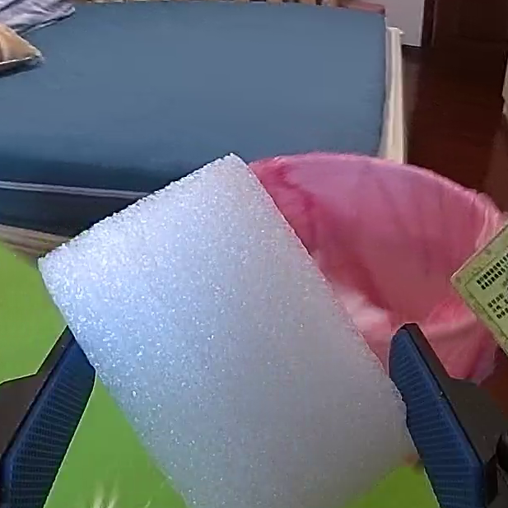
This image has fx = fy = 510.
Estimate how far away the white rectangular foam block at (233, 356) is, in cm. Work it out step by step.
Physical span ≈ 5.1 cm
Edges: (131, 426), (333, 290)
Apparent span = √((333 - 131)² + (426 - 290)²) = 244 px
Depth = focal length × physical span / apparent span = 510 × 5.1 / 244 = 10.7 cm
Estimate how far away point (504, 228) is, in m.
0.17
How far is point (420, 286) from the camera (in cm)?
44.7
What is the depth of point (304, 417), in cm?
9.7
